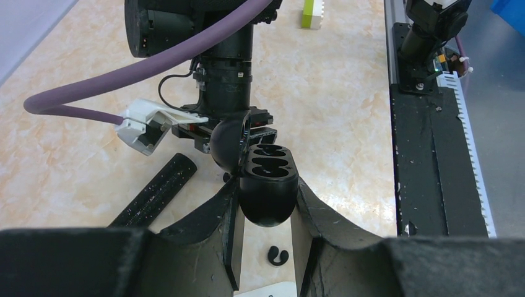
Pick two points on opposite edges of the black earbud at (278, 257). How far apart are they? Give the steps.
Actual span ~ 2.5 cm
Edge pixels: (268, 253), (286, 260)
Apparent span = sqrt((286 - 268)**2 + (260 - 253)**2) = 19 px
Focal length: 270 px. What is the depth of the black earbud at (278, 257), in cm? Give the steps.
Depth = focal length * actual span / apparent span = 270 * 2.5 / 19 = 35.5 cm
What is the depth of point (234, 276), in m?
0.097
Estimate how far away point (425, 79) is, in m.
0.491
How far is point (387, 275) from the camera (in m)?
0.032
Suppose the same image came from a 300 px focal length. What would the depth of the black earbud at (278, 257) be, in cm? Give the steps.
Depth = focal length * actual span / apparent span = 300 * 2.5 / 19 = 39.5 cm
